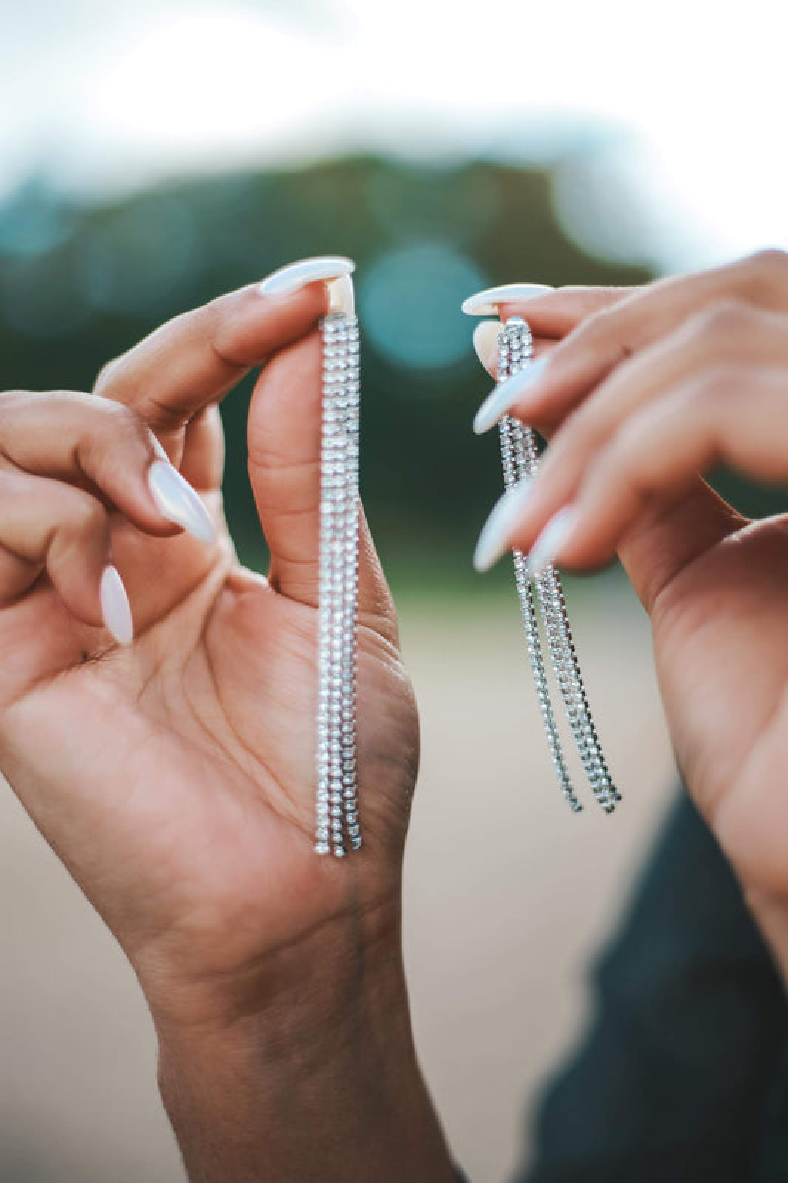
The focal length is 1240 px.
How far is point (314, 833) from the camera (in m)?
0.289
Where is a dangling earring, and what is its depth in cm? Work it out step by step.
Pixel: (337, 581)
Edge pixels: (337, 856), (346, 275)
Span in the image = √((346 - 337)² + (856 - 275)²) = 581 px
True span ≈ 12.5 cm
Depth = focal length · true span / span in the image = 1240 · 12.5 / 581 = 26.7 cm
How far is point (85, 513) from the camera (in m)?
0.256
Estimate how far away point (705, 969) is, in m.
0.376
